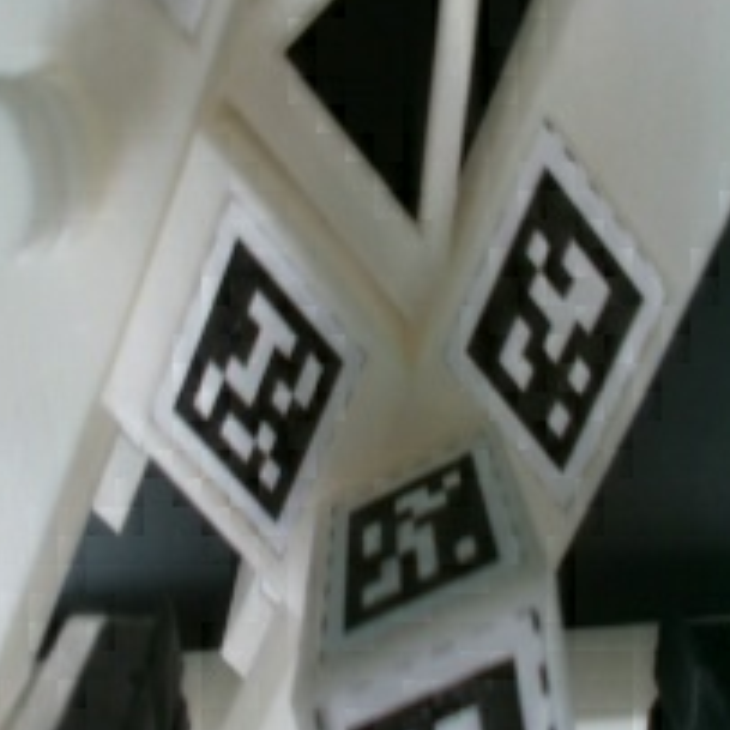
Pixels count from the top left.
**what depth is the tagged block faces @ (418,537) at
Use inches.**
The tagged block faces @ (418,537) has a depth from the camera of 3.0 inches.

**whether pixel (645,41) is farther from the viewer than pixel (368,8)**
nope

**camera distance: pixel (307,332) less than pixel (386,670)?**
nope

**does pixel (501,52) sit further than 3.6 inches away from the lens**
yep

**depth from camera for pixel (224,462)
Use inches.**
From where the picture was taken, pixel (224,462) is about 3.6 inches away.

